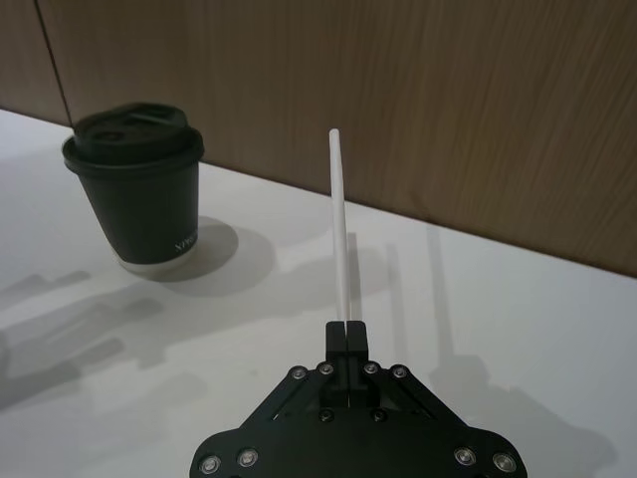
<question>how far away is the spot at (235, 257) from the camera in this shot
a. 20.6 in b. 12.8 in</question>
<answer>b</answer>
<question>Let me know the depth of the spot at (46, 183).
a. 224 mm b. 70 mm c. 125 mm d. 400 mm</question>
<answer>d</answer>
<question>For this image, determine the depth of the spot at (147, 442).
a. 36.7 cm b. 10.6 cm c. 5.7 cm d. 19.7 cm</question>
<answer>d</answer>
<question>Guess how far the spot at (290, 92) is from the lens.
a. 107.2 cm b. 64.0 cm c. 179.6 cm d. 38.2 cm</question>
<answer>d</answer>
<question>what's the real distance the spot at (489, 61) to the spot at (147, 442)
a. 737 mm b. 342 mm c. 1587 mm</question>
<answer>b</answer>
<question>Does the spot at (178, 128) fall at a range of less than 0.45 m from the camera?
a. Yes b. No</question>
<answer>a</answer>
